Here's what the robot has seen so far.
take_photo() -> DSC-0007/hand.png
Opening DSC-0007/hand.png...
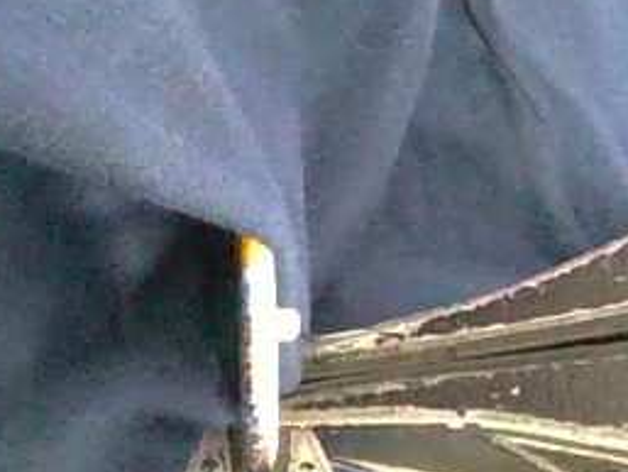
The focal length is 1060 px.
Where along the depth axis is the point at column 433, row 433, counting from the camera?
~15.1 centimetres.
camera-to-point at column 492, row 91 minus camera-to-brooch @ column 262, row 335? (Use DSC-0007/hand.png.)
~6.4 centimetres.
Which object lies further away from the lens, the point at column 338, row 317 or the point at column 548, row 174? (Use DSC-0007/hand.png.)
The point at column 548, row 174.
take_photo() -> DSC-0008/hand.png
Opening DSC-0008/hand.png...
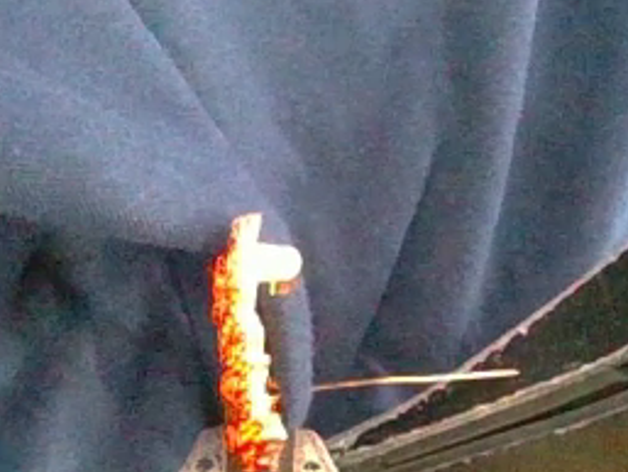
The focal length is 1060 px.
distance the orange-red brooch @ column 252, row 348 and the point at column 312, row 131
~7.5 centimetres.
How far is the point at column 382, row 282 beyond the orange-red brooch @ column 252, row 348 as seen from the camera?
~7.5 centimetres.
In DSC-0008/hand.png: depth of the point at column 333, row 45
~20.3 centimetres.
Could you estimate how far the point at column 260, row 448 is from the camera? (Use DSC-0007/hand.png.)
~13.2 centimetres.
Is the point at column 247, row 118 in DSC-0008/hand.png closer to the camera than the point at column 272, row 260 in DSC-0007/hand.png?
Nope.
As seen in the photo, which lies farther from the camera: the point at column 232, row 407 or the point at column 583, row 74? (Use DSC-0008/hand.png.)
The point at column 583, row 74.
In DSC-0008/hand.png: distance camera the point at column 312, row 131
~19.8 centimetres.
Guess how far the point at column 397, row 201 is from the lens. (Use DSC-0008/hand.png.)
~21.0 centimetres.
